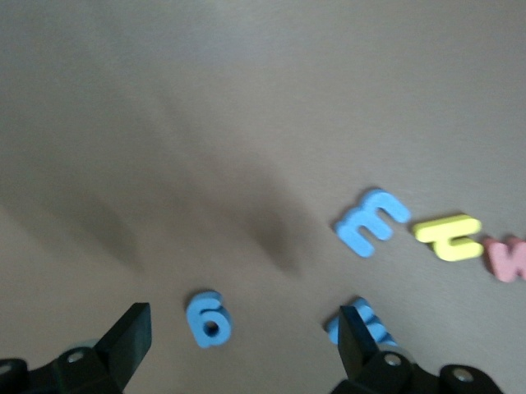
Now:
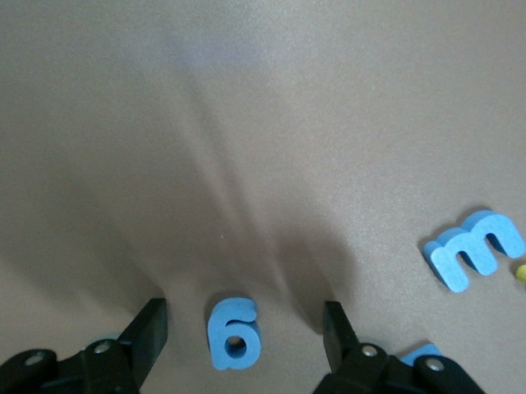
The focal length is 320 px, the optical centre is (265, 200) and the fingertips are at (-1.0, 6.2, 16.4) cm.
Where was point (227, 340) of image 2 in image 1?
[204, 325]
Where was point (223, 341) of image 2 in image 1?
[200, 326]
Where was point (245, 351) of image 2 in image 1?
[219, 331]
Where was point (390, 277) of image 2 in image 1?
[314, 254]
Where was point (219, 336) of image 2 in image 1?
[196, 323]
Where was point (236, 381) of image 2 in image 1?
[218, 354]
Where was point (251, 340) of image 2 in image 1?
[221, 322]
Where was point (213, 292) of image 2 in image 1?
[187, 291]
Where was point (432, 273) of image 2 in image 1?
[344, 246]
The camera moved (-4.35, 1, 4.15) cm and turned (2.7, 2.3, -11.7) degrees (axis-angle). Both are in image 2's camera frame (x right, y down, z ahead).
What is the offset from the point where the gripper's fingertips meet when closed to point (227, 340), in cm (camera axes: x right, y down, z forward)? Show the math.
Match in image 1: (204, 325)
Lens distortion: small
Without the rotation = (204, 325) rotated by (-2.7, -2.3, 11.7) degrees = (163, 327)
Parallax in x = 163 - 227 = -64 px
Pixels from centre = 163 - 265 = -102 px
Depth = (focal length * move right - pixels from centre * move ahead) / parallax = (320 * (-4.35) - (-102) * 4.15) / (-64) = (-1392 - (-423.3)) / (-64) = -968.7 / (-64) = 15.1 cm
Right of the camera = (x - centre x) * depth / focal length = (227 - 265) * 15.1 / 320 = -1.8 cm
Down from the camera = (y - centre y) * depth / focal length = (340 - 200) * 15.1 / 320 = 6.6 cm
From the fingertips = (right, down, depth) - fingertips = (-1.8, 6.6, 15.1) - (-1.0, 6.2, 16.4) = (-0.8, 0.4, -1.3) cm
Between the fingers? yes
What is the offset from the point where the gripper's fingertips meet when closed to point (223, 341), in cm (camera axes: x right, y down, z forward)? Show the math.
Match in image 1: (200, 326)
Lens distortion: small
Without the rotation = (200, 326) rotated by (-2.7, -2.3, 11.7) degrees = (159, 327)
Parallax in x = 159 - 223 = -64 px
Pixels from centre = 159 - 265 = -106 px
Depth = (focal length * move right - pixels from centre * move ahead) / parallax = (320 * (-4.35) - (-106) * 4.15) / (-64) = (-1392 - (-439.9)) / (-64) = -952.1 / (-64) = 14.9 cm
Right of the camera = (x - centre x) * depth / focal length = (223 - 265) * 14.9 / 320 = -2.0 cm
Down from the camera = (y - centre y) * depth / focal length = (341 - 200) * 14.9 / 320 = 6.6 cm
From the fingertips = (right, down, depth) - fingertips = (-2.0, 6.6, 14.9) - (-1.0, 6.2, 16.4) = (-1.0, 0.4, -1.5) cm
Between the fingers? yes
